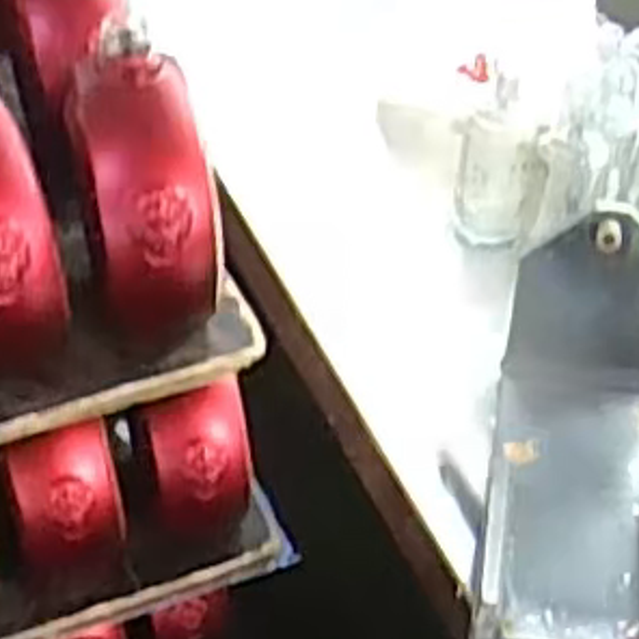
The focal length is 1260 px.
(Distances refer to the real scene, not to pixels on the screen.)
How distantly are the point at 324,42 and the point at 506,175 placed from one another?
33.7 centimetres

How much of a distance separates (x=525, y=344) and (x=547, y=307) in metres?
0.028

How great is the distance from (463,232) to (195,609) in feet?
1.120

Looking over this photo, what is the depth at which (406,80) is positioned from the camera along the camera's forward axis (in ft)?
3.641

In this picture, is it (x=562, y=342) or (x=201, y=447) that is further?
(x=562, y=342)

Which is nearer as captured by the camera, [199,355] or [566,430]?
[199,355]

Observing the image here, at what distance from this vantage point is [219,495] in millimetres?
719

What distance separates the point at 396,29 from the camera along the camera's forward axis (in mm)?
1160

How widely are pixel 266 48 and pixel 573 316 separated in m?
0.533

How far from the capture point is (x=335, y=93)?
115.4 centimetres

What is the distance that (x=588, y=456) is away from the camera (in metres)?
0.765

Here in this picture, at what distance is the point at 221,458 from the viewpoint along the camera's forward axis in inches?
28.28

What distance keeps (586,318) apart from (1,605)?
0.401 m

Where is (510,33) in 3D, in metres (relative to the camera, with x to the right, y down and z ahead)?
(0.160, -0.236, 1.082)

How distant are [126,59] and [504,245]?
0.401 metres

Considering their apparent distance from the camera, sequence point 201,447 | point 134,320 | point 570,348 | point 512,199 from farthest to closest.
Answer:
1. point 512,199
2. point 570,348
3. point 201,447
4. point 134,320

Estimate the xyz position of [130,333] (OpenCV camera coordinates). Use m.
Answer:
(-0.094, 0.008, 0.639)

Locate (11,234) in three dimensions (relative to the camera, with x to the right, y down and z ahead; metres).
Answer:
(-0.136, -0.037, 0.578)

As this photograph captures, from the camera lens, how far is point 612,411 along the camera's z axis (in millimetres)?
795

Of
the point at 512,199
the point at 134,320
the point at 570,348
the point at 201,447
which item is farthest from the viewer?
the point at 512,199

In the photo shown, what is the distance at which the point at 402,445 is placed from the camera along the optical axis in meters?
0.836

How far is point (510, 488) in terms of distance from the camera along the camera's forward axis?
28.04 inches
